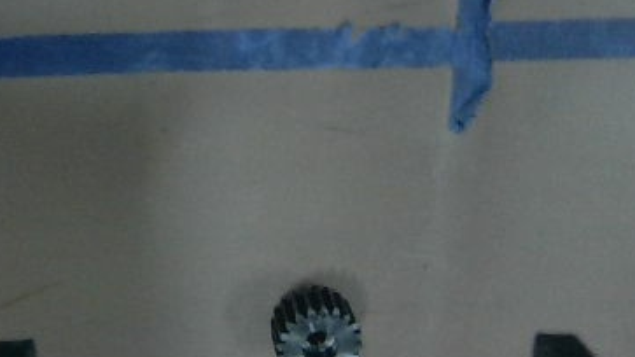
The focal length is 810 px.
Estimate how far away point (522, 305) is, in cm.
21.2
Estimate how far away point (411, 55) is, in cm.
19.3
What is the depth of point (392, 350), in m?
0.21
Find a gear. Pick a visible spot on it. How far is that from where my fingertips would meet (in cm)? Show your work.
Where the fingertips would meet: pixel (279, 355), depth ~ 16.0 cm
Gear: pixel (314, 328), depth ~ 20.4 cm
Forward = object depth - fingertip depth = 20.4 - 16.0 = 4.4 cm
Right of the fingertips ~ 1.2 cm
Down from the fingertips ~ 0.9 cm
Distance = sqrt(forward**2 + right**2 + down**2) = sqrt(4.4**2 + 1.2**2 + 0.9**2) = 4.6 cm
